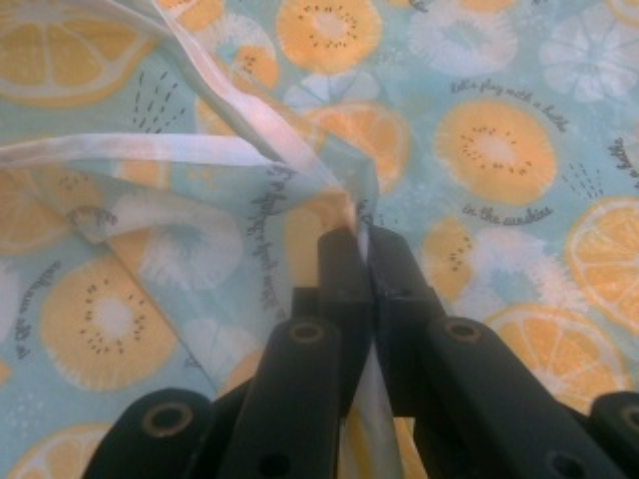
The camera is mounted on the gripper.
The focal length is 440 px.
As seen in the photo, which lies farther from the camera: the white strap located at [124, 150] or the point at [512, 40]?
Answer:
It would be the point at [512, 40].
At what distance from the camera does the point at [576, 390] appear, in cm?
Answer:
Estimated at 13.1 cm.
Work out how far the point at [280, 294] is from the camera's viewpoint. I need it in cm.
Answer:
It's roughly 12.8 cm from the lens.
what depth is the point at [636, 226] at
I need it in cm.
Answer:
Maybe 15.1 cm.
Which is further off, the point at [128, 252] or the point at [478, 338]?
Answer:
I think the point at [128, 252].
